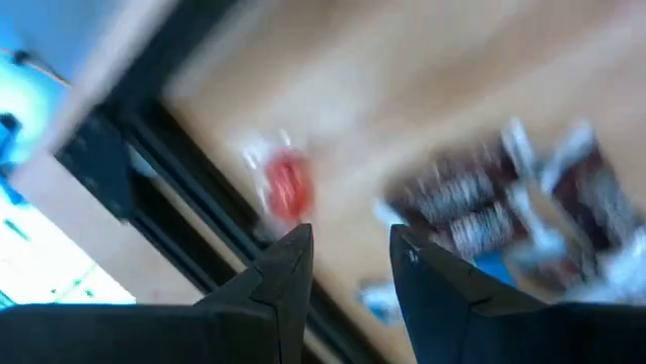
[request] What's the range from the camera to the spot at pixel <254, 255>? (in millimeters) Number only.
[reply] 209
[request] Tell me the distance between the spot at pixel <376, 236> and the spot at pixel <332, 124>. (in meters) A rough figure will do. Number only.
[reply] 0.07
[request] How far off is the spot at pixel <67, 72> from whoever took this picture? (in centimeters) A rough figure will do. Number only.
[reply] 20
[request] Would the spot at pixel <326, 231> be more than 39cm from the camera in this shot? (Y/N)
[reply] N.
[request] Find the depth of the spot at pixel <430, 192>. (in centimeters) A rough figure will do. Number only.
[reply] 17
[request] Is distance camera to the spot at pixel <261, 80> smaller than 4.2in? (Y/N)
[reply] N.
